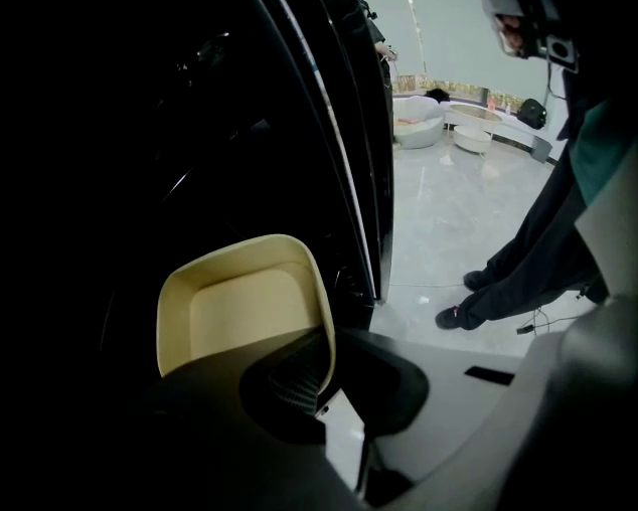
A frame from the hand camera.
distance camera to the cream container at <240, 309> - 0.13m.
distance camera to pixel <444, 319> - 0.63m.
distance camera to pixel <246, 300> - 0.13m.
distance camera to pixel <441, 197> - 0.98m.
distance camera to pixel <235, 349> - 0.12m.
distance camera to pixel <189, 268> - 0.12m.
